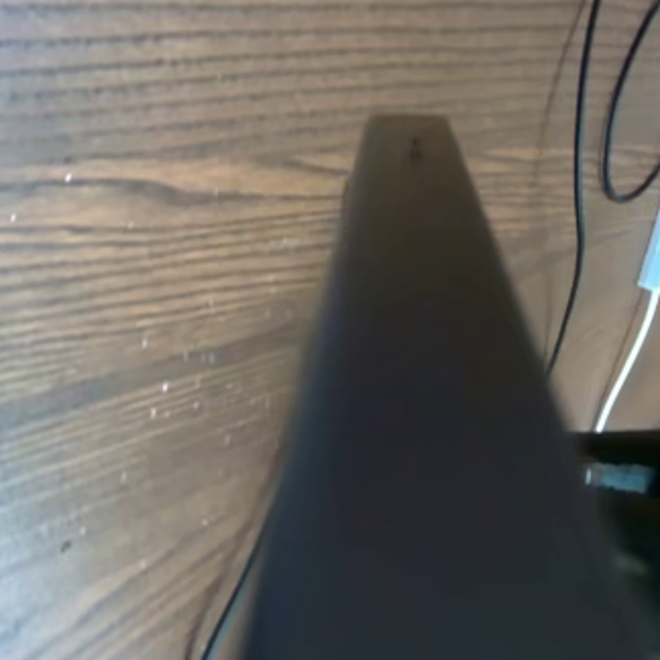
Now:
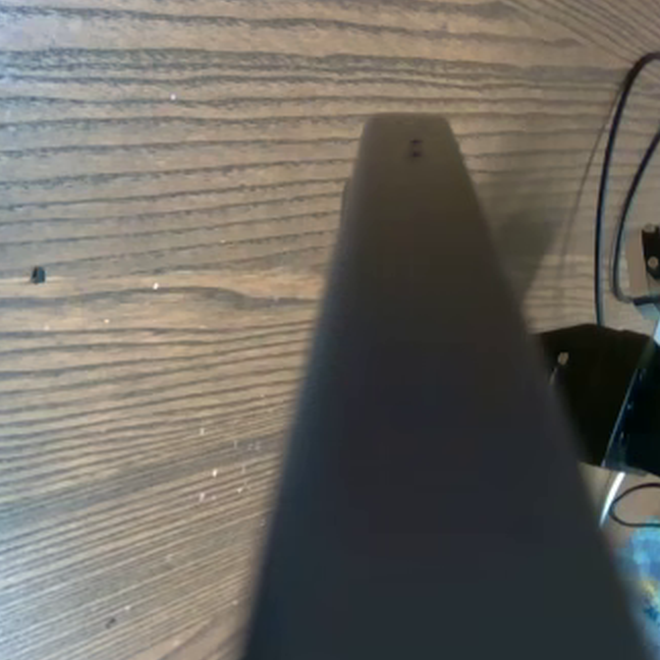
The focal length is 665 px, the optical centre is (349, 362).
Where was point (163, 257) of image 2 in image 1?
[73, 144]
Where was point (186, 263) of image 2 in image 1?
[101, 151]
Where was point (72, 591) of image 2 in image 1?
[15, 515]
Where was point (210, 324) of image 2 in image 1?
[141, 223]
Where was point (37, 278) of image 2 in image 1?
out of view
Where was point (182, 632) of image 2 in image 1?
[147, 554]
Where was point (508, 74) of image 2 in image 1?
out of view
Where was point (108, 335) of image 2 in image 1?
[18, 234]
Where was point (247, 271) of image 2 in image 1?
[177, 162]
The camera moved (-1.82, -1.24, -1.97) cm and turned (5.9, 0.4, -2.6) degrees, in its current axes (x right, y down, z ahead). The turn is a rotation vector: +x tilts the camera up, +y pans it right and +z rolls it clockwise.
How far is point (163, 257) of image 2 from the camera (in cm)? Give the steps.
Same point in image 1: (73, 144)
Lens distortion: small
Corrected for the turn = (73, 144) rotated by (-5.9, -0.4, 2.6) degrees = (84, 205)
Parallax in x = 84 − 163 = -79 px
Pixels from centre = 84 − 349 = -265 px
Depth = (focal length × move right − pixels from centre × move ahead) ÷ parallax = (665 × (-1.82) − (-265) × (-1.97)) ÷ (-79) = (-1210.3 − 522.05) ÷ (-79) = -1732.35 ÷ (-79) = 21.9 cm
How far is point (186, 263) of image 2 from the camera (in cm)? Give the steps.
Same point in image 1: (101, 151)
Lens distortion: small
Corrected for the turn = (101, 151) rotated by (-5.9, -0.4, 2.6) degrees = (111, 213)
Parallax in x = 111 − 186 = -75 px
Pixels from centre = 111 − 349 = -238 px
Depth = (focal length × move right − pixels from centre × move ahead) ÷ parallax = (665 × (-1.82) − (-238) × (-1.97)) ÷ (-75) = (-1210.3 − 468.86) ÷ (-75) = -1679.16 ÷ (-75) = 22.4 cm
